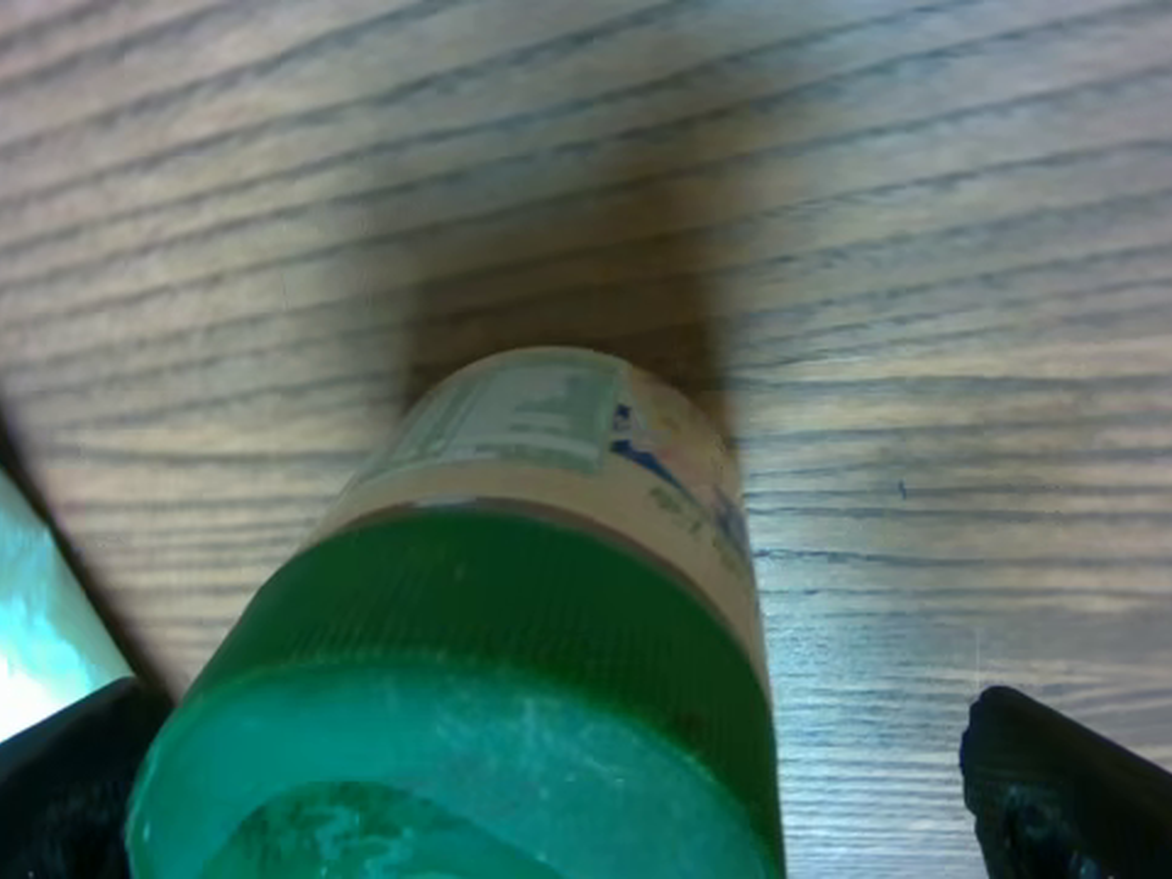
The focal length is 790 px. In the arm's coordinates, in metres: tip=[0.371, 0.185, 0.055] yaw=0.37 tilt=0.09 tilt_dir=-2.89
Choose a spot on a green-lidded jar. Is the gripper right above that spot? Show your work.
Green-lidded jar: at (477, 709)
Where the gripper would land: (616, 489)
Offset right in the image ≈ -0.007 m
Offset up in the image ≈ 0.024 m, after correcting for the viewing angle (in raw pixels, the point is below the landing spot)
Image right, in the arm's axes = (cos(yaw), sin(yaw)) = (cos(0.37), sin(0.37)) = (0.932, 0.362)
Image up, in the arm's axes = (-sin(yaw), cos(yaw)) = (-0.362, 0.932)
Move = offset right × image right + offset up × image up = -0.007 × (0.932, 0.362) + 0.024 × (-0.362, 0.932) = (-0.015, 0.020) m
New position = tip + move = (0.371, 0.185) + (-0.015, 0.020) = (0.356, 0.205) m
Distance to move = √((-0.015)² + 0.020²) = 0.025 m
Lined up (within 0.02 m)? 0.025 ≥ 0.02, so no
